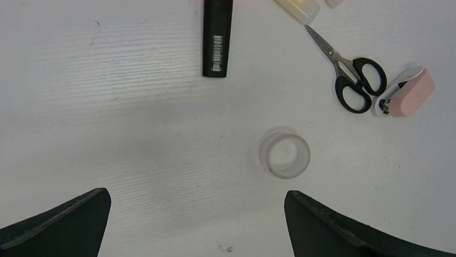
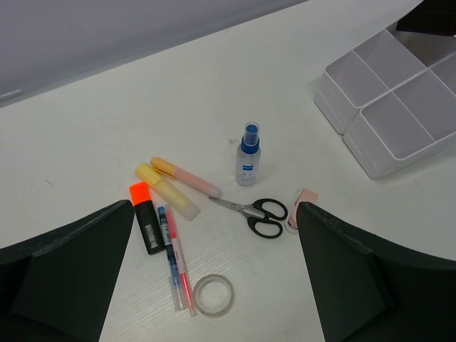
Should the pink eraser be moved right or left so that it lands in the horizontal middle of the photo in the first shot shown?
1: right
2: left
2
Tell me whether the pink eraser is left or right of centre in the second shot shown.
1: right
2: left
1
